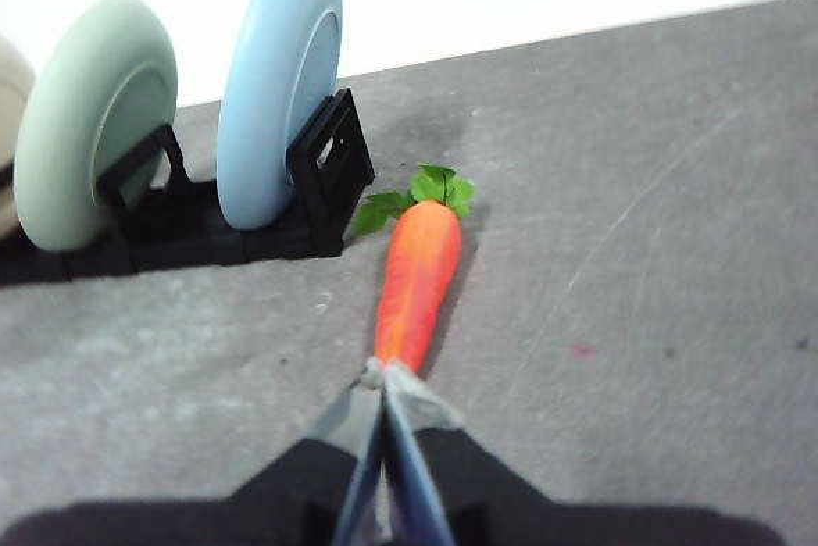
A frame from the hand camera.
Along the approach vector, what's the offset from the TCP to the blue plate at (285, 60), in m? 0.248 metres.
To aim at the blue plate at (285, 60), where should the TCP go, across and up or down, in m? 0.054 metres left; 0.050 metres up.
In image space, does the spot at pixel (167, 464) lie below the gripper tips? Yes.
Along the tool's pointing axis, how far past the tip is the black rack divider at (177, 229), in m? 0.355 metres.
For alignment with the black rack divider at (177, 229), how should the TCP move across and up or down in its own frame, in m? 0.163 metres left; 0.085 metres down.
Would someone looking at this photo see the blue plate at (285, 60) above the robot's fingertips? Yes.
